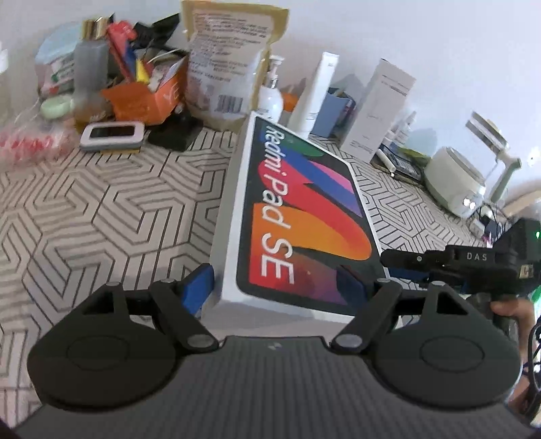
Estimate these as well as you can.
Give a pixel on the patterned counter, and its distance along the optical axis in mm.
(101, 209), 231 millimeters
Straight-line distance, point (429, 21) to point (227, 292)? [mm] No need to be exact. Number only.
669
